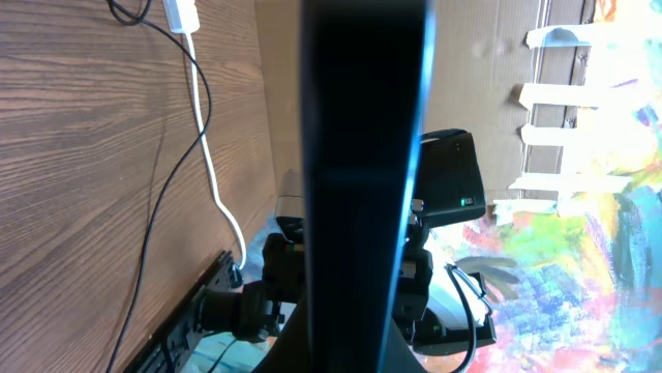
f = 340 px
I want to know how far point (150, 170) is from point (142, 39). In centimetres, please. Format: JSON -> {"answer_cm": 18.0}
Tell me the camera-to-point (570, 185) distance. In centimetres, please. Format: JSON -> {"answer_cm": 95.3}
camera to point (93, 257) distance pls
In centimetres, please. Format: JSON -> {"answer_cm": 37.6}
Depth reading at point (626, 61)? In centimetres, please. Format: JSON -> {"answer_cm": 84.6}
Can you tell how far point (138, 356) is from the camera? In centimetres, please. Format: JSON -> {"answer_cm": 43.4}
